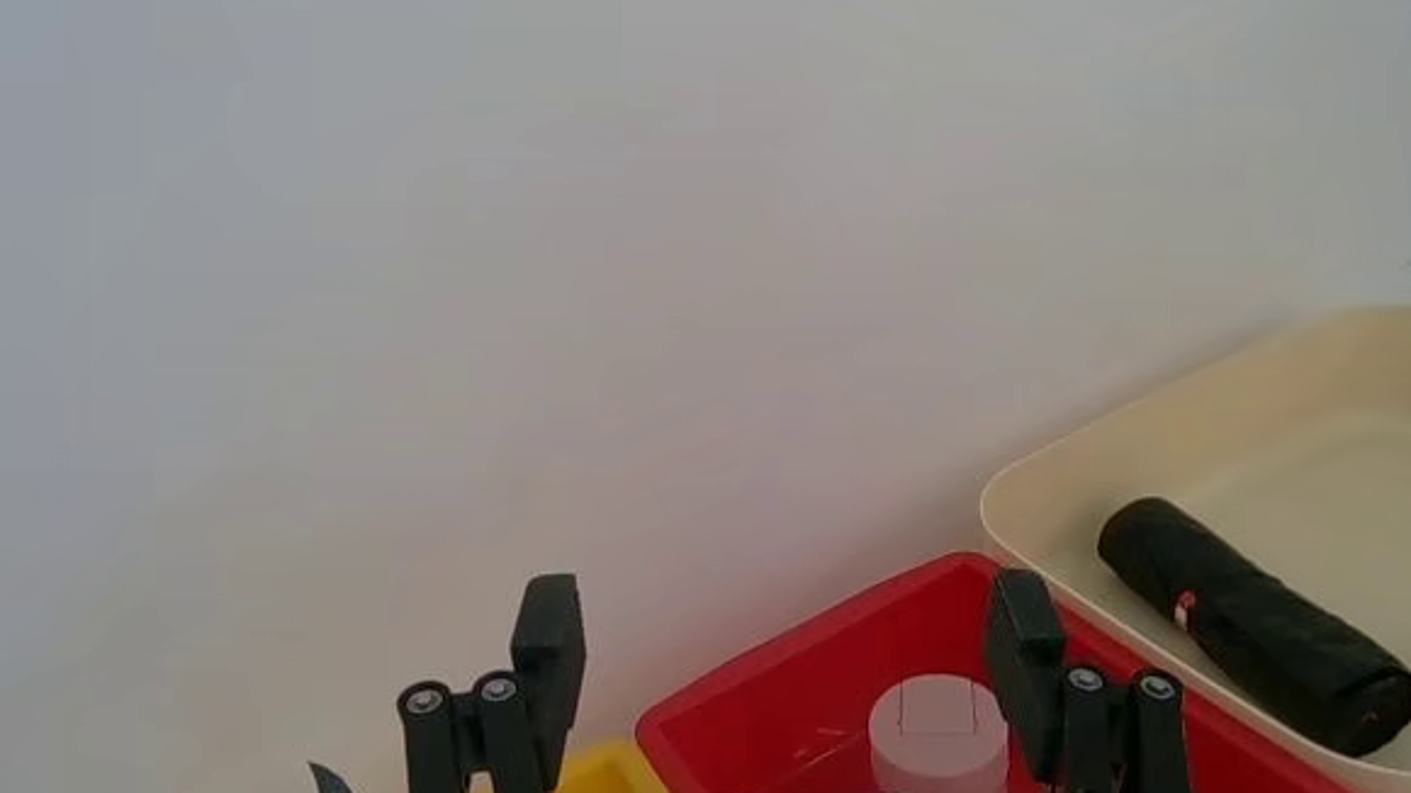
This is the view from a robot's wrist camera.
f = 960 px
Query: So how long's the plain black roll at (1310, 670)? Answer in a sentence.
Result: A ruler laid along the plain black roll at (1310, 670) would read about 17.7 cm.
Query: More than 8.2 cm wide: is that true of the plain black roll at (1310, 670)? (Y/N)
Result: N.
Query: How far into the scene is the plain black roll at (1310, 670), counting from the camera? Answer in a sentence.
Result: The depth of the plain black roll at (1310, 670) is 40.4 cm.
